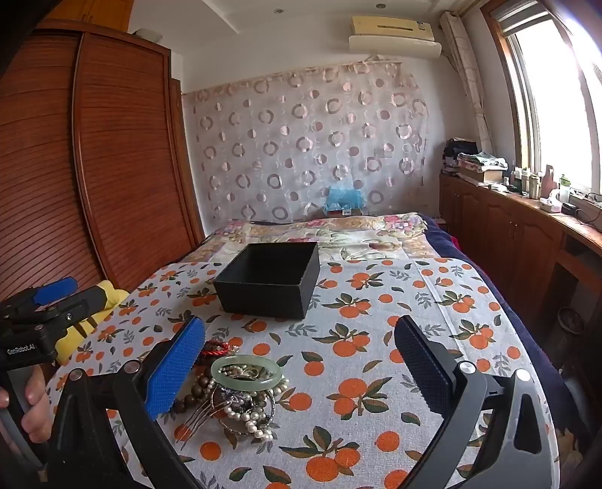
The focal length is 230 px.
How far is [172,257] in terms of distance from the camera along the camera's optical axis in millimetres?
1205

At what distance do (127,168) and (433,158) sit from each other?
2.345 m

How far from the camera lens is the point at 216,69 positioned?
1.684m

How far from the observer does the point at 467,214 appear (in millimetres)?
1461

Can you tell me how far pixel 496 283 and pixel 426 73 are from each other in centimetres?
192.6

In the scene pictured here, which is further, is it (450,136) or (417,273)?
(450,136)

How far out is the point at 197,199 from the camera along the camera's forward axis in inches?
89.41

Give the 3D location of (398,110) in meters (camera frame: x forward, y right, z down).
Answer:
(1.659, 0.889, -1.295)

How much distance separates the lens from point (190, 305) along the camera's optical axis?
0.358 m

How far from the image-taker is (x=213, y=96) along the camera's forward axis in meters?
1.798

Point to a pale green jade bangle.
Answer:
(247, 371)

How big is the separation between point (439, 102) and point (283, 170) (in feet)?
5.566

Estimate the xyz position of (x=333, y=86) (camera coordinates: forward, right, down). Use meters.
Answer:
(1.670, 0.308, -1.502)

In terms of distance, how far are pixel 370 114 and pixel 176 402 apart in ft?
7.305

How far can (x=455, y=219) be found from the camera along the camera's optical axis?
1667mm

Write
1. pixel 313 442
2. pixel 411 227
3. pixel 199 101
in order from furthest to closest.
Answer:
pixel 199 101 → pixel 411 227 → pixel 313 442

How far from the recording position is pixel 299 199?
217.3 centimetres

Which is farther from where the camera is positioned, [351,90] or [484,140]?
[351,90]
